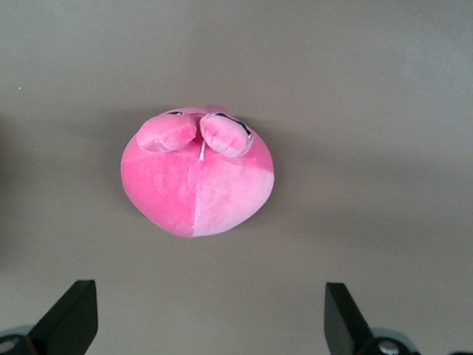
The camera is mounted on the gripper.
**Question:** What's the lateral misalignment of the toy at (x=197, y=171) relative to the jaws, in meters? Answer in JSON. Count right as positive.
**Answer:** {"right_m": -0.033}

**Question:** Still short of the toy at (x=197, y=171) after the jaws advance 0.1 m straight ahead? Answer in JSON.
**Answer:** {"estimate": true}

